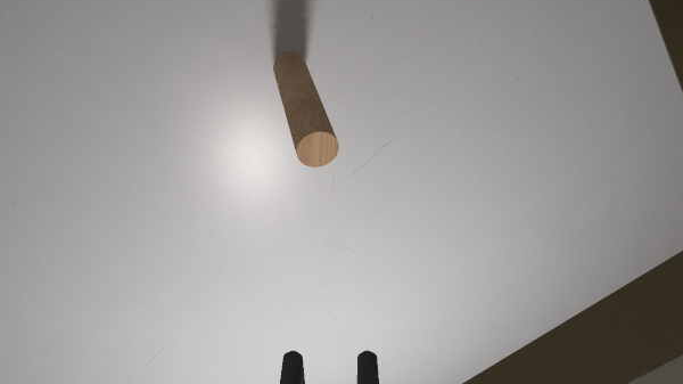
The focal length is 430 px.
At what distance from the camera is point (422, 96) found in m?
0.304

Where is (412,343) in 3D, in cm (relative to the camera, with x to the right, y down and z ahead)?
(9.1, 19.4, 55.4)

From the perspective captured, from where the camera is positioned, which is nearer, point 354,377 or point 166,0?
point 166,0

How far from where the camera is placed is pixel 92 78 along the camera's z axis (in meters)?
0.241

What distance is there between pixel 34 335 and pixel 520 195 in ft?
1.486

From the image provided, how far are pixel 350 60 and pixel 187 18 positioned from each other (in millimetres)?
99

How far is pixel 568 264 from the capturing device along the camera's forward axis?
51.6 centimetres

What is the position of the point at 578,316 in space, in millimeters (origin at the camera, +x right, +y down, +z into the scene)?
(1326, 693, 2419)

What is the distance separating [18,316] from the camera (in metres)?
0.351

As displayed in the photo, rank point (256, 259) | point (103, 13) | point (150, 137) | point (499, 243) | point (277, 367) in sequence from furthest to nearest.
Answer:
point (277, 367)
point (499, 243)
point (256, 259)
point (150, 137)
point (103, 13)

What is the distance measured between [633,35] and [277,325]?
402mm

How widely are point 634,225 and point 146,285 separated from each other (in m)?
0.517

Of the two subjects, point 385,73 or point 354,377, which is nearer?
point 385,73

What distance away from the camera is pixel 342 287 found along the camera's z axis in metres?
0.434

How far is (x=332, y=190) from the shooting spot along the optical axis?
0.343 meters

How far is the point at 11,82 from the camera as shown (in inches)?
9.13

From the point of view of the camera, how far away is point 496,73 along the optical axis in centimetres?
30.6
